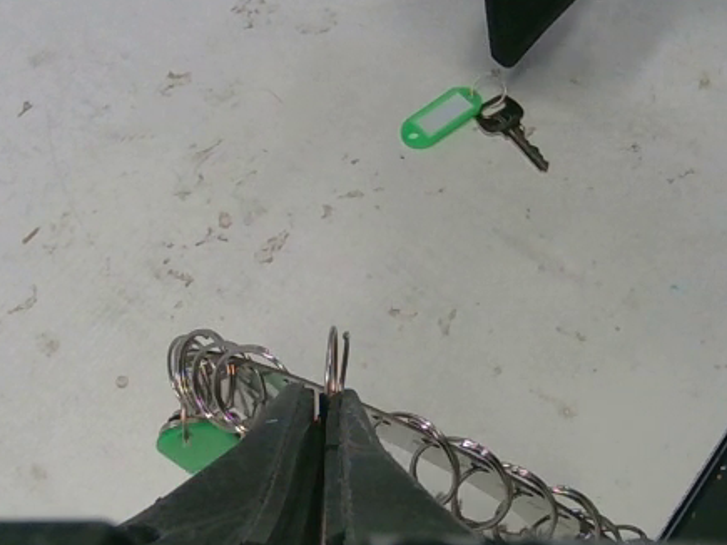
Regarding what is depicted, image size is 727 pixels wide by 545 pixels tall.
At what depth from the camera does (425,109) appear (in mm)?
403

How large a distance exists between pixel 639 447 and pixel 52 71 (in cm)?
39.7

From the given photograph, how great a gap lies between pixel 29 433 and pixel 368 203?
20.6 cm

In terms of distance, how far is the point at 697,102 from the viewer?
1.259ft

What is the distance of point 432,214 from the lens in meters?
0.374

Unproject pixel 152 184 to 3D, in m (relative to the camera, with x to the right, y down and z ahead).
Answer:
(-0.117, -0.049, 0.404)

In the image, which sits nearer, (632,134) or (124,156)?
(632,134)

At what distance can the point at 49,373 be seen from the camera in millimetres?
361

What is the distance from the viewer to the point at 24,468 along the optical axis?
0.340 metres

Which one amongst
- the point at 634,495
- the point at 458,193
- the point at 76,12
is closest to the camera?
the point at 634,495

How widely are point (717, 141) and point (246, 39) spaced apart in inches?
10.61

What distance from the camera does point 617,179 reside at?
0.370 metres

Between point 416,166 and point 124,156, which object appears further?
point 124,156

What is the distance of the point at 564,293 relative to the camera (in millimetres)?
346

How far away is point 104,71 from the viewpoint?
1.464ft

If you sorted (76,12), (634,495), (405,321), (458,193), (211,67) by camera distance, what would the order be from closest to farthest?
(634,495) < (405,321) < (458,193) < (211,67) < (76,12)

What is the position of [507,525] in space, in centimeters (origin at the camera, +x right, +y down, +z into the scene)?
(6.2, 10.9, 30.7)

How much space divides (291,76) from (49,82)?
154 millimetres

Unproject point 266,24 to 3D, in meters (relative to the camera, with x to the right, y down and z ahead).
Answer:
(-0.059, -0.150, 0.445)

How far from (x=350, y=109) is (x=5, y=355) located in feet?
0.743

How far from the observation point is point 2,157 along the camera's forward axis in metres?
0.427

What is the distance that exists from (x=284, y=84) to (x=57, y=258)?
0.161 metres

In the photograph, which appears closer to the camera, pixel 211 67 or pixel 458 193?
pixel 458 193
